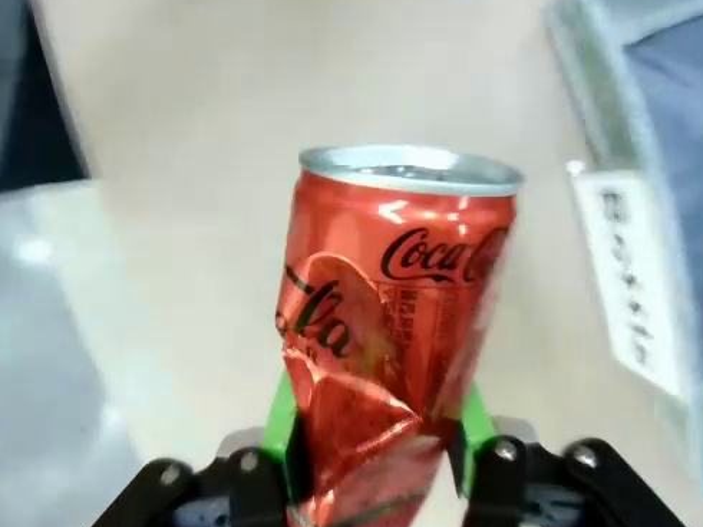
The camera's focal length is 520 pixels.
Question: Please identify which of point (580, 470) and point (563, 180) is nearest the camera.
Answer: Point (580, 470) sits closer.

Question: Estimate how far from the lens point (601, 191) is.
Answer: 22.4 centimetres or so.

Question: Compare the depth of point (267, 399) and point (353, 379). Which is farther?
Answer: Farther: point (267, 399)

